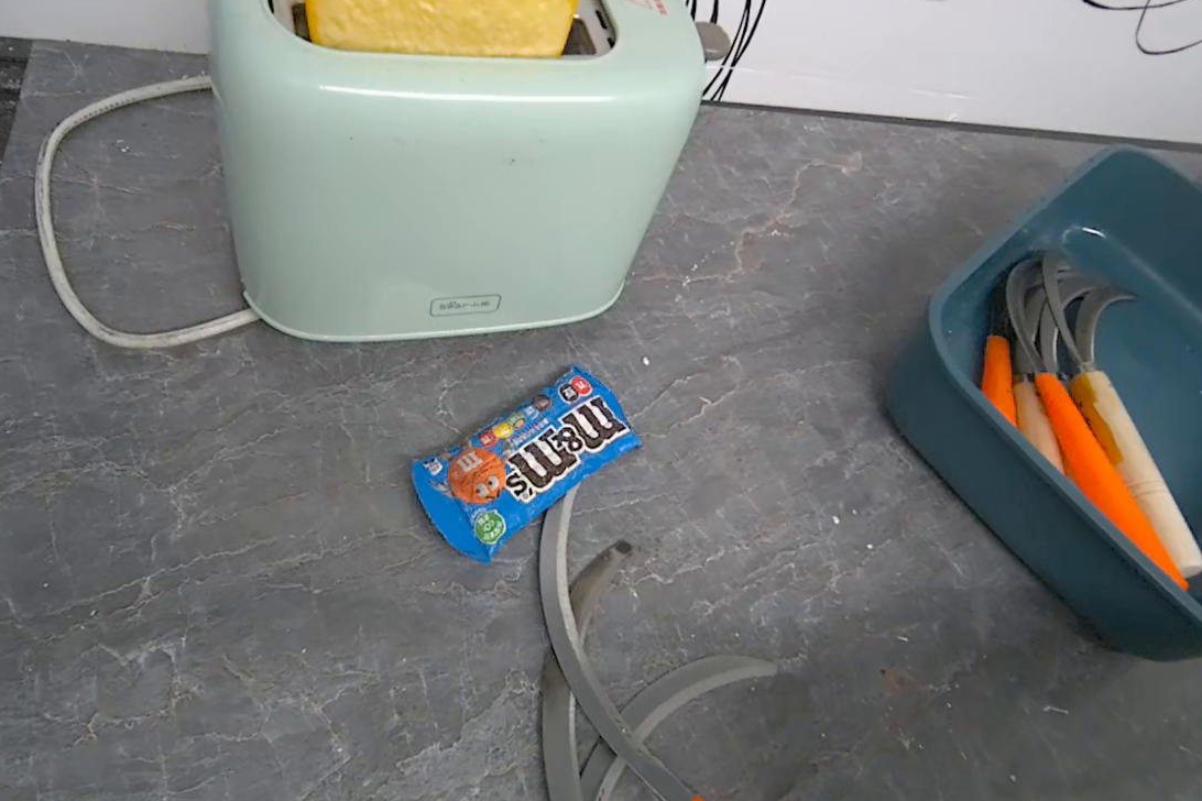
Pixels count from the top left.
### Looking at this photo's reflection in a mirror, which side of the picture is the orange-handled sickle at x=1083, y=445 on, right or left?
Left.

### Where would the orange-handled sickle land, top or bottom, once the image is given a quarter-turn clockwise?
Bottom.

